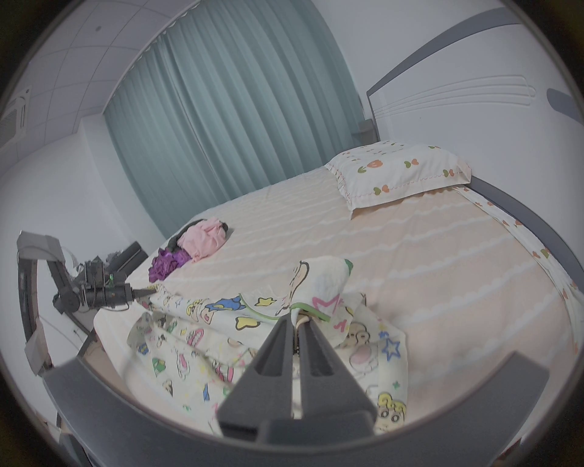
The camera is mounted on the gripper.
So how far away from us is pixel (384, 206) in this picture?
0.39 m
Find the depth of pixel (149, 245).
2.03 m
Distance, pixel (172, 174) to pixel (314, 144)?
1.78 m
How far back from the lens is pixel (305, 113)?
1.22 m
